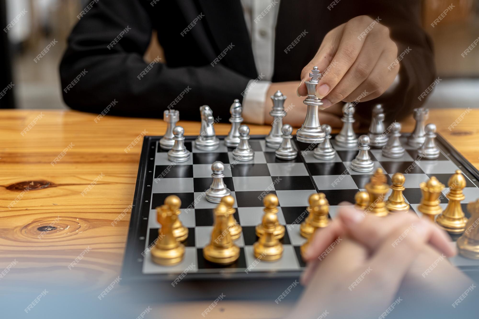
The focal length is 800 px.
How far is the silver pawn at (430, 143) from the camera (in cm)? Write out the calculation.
Endpoints: (434, 124), (423, 157)
True size ≈ 3.3 cm
Size in the image = √((434 - 423)² + (157 - 124)²) = 35 px
Depth = focal length × true size / size in the image = 800 × 3.3 / 35 = 75.4 cm
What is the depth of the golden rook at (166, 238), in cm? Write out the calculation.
Endpoints: (168, 205), (160, 265)
True size ≈ 4.1 cm
Size in the image = √((168 - 160)² + (265 - 205)²) = 61 px
Depth = focal length × true size / size in the image = 800 × 4.1 / 61 = 53.8 cm
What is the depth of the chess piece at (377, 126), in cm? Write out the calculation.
Endpoints: (375, 105), (381, 147)
True size ≈ 4.3 cm
Size in the image = √((381 - 375)² + (147 - 105)²) = 42 px
Depth = focal length × true size / size in the image = 800 × 4.3 / 42 = 81.9 cm
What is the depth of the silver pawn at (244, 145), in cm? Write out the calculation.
Endpoints: (241, 125), (247, 161)
True size ≈ 3.4 cm
Size in the image = √((247 - 241)² + (161 - 125)²) = 36 px
Depth = focal length × true size / size in the image = 800 × 3.4 / 36 = 75.6 cm
